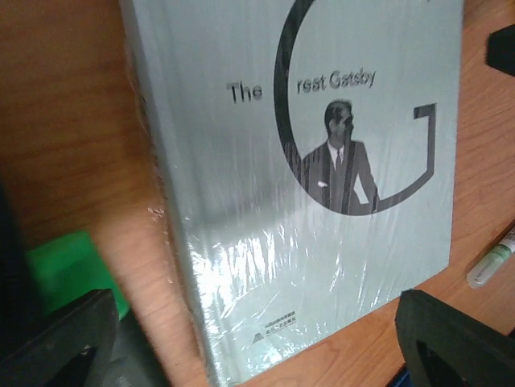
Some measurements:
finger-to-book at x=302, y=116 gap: 0.070m
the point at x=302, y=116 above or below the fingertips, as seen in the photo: above
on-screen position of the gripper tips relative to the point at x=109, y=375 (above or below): above
